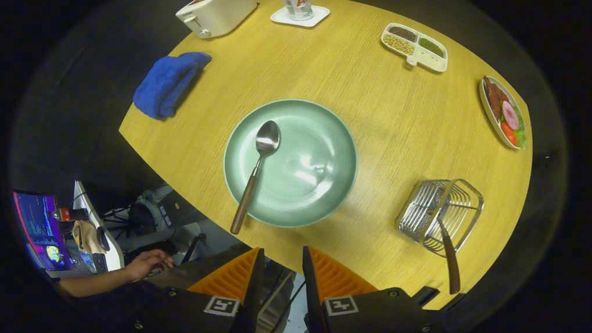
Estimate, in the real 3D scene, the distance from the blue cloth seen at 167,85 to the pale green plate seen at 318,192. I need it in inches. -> Roughly 14.8 inches.
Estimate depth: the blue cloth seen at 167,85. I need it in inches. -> Roughly 11.4 inches.
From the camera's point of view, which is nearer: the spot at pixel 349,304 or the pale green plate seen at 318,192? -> The spot at pixel 349,304.
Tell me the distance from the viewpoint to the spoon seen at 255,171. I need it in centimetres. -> Roughly 28.8 centimetres.
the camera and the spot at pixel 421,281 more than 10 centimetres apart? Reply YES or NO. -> YES.
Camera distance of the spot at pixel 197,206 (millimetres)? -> Roughly 319 millimetres.
